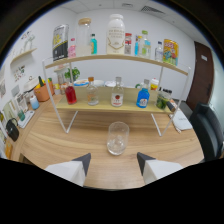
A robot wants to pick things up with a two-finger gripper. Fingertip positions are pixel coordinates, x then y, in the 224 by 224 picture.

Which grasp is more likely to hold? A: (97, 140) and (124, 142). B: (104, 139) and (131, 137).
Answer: B

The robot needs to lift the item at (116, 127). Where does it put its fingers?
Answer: [[105, 133], [131, 136]]

